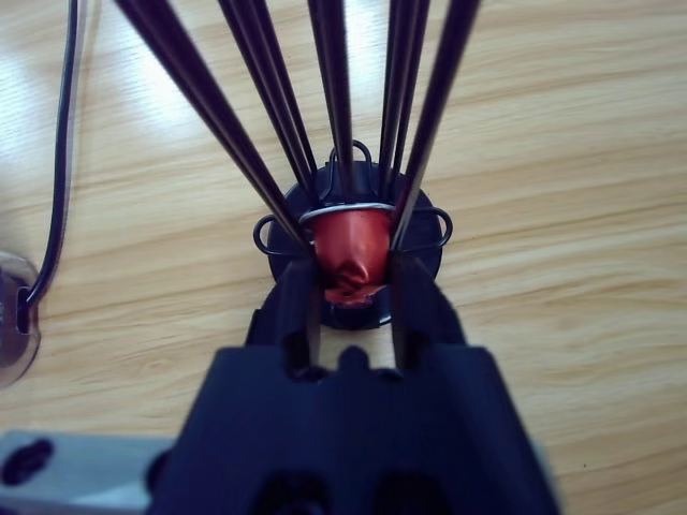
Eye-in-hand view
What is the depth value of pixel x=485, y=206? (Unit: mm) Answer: 205 millimetres
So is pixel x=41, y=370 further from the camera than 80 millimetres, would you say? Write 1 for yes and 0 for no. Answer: 1
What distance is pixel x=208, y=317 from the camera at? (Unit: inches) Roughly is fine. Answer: 8 inches
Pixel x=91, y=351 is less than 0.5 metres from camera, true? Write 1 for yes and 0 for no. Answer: 1
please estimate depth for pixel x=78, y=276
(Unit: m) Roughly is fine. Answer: 0.21 metres
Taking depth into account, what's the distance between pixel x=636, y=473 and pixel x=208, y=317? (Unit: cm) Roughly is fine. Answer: 27 centimetres
